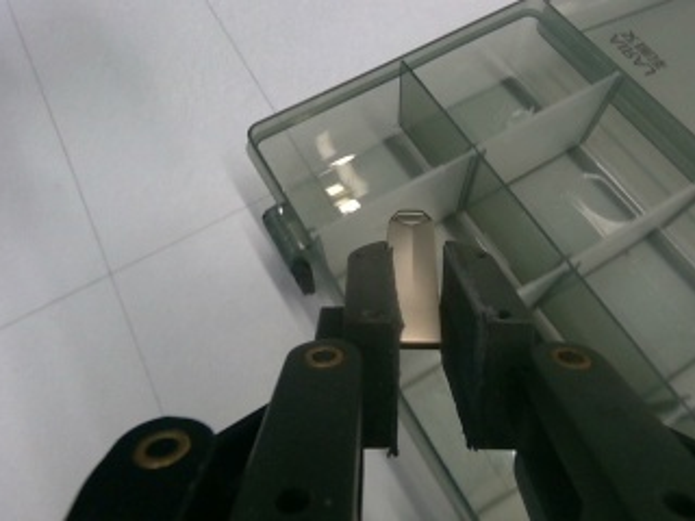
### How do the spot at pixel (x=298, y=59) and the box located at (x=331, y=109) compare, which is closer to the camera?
the box located at (x=331, y=109)

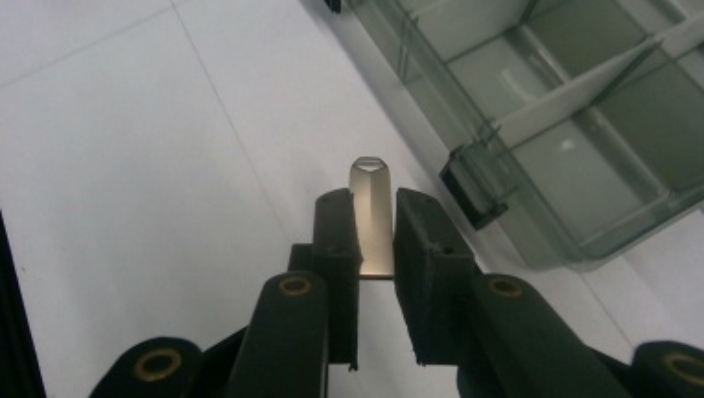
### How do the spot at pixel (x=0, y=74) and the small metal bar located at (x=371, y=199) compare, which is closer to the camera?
the small metal bar located at (x=371, y=199)

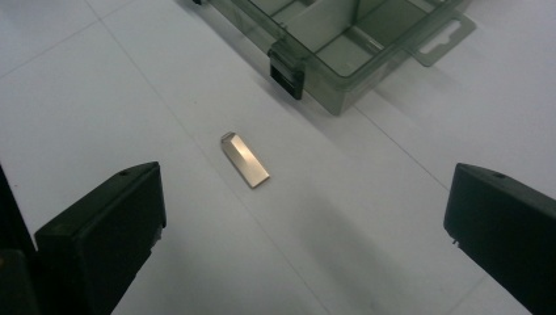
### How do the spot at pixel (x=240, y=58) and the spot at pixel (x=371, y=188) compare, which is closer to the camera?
the spot at pixel (x=371, y=188)

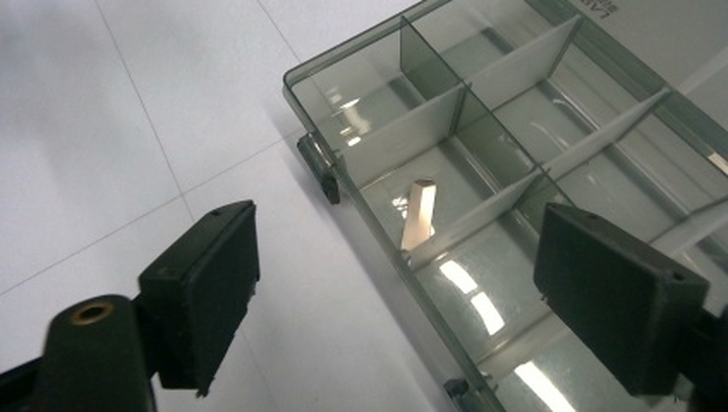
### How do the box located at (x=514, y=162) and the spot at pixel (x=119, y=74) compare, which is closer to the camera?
the box located at (x=514, y=162)

